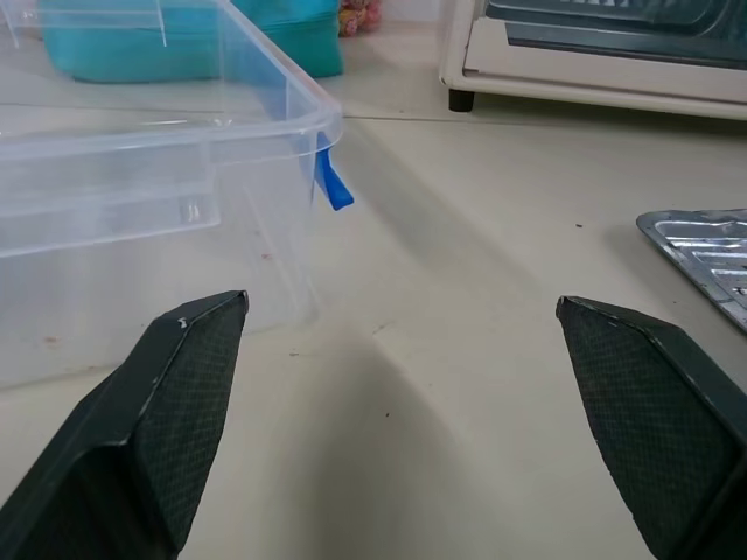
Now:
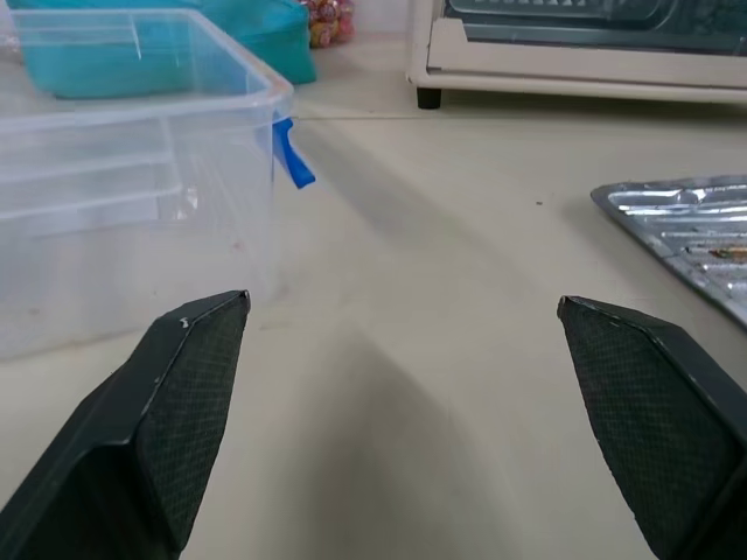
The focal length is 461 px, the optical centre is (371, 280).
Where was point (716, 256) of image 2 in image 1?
out of view
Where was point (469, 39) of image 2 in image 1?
[510, 42]
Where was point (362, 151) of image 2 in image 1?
[392, 156]
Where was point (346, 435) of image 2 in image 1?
[383, 494]
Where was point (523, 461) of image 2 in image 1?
[574, 536]
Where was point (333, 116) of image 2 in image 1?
[361, 114]
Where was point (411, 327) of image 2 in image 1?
[449, 367]
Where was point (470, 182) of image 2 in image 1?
[507, 199]
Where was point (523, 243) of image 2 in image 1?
[564, 273]
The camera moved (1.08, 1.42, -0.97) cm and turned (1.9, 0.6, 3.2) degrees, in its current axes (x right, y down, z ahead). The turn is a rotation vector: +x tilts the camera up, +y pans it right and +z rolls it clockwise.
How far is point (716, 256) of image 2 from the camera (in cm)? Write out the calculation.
Match in image 1: out of view, so can't triangulate
Depth by eye ≈ 17.5 cm
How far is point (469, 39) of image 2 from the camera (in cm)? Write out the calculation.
Match in image 1: (510, 42)
Lens distortion: small
Corrected for the turn = (510, 42) rotated by (-1.9, -0.6, -3.2) degrees = (490, 55)
Parallax in x = 490 − 469 = 21 px
Pixels from centre = 490 − 371 = 119 px
Depth = (focal length × move right − pixels from centre × move ahead) / parallax = (461 × 1.08 − 119 × (-0.97)) / 21 = (497.88 − (-115.43)) / 21 = 613.31 / 21 = 29.2 cm
